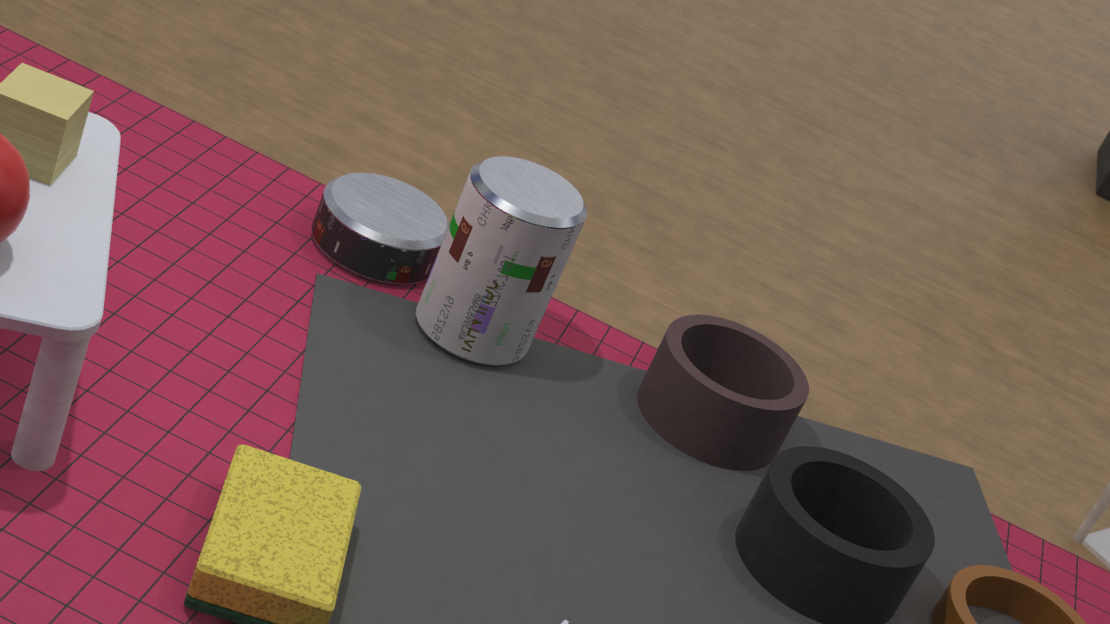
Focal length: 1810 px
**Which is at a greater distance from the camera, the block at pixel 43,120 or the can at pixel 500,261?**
can

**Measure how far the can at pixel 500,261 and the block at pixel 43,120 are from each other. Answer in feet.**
0.9

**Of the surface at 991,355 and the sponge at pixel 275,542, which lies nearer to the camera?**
sponge at pixel 275,542

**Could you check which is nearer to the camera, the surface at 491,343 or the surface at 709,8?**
surface at 491,343

